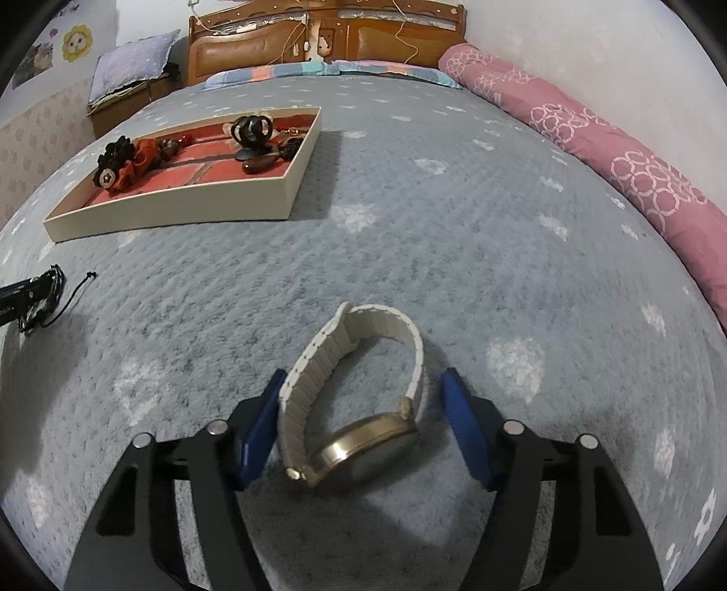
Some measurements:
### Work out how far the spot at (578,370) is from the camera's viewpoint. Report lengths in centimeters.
around 12.4 cm

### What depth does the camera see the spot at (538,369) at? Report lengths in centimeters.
around 12.5 cm

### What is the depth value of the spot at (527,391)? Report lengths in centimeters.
around 11.8 cm

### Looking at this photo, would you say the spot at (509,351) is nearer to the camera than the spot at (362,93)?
yes

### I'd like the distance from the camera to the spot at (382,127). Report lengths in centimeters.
around 37.1 cm

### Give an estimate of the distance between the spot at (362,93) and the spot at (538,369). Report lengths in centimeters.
around 80.4 cm

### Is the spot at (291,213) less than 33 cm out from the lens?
yes

